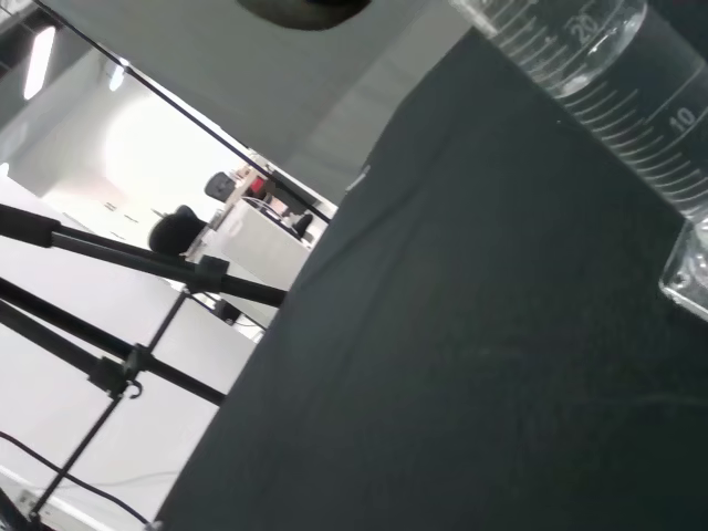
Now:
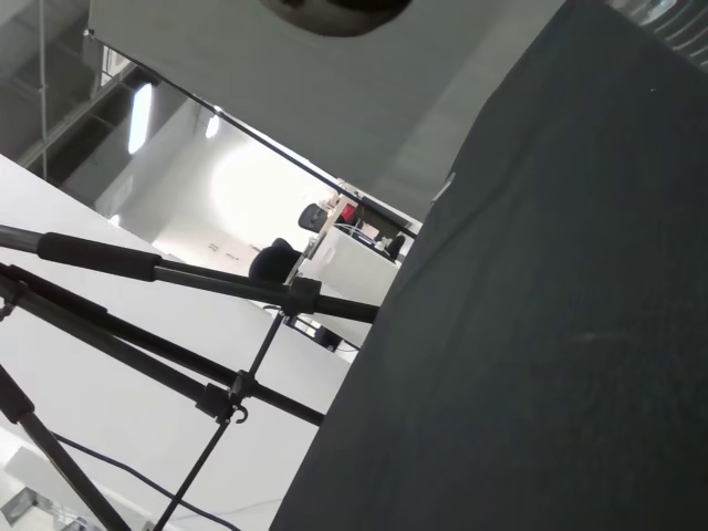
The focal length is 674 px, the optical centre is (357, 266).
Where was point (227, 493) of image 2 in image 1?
[111, 464]
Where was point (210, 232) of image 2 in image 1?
[108, 191]
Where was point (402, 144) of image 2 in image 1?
[317, 123]
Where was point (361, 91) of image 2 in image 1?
[280, 65]
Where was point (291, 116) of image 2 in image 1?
[205, 82]
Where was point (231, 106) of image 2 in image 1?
[142, 64]
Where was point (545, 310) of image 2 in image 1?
[448, 321]
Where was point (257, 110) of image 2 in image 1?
[169, 71]
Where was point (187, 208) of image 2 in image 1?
[85, 163]
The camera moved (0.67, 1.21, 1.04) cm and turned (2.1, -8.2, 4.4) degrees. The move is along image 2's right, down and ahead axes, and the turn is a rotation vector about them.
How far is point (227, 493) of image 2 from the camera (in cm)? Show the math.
Match in image 1: (111, 464)
Lens distortion: small
Corrected for the turn = (111, 464) rotated by (-2.1, 8.2, -4.4) degrees = (229, 497)
Parallax in y = 497 - 493 = 4 px, too small to triangulate
Depth ~ 193.2 cm
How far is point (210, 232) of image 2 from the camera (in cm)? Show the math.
Match in image 1: (108, 191)
Lens distortion: small
Corrected for the turn = (108, 191) rotated by (-2.1, 8.2, -4.4) degrees = (209, 233)
Parallax in x = 209 - 210 = -1 px, too small to triangulate
Depth ~ 732.9 cm
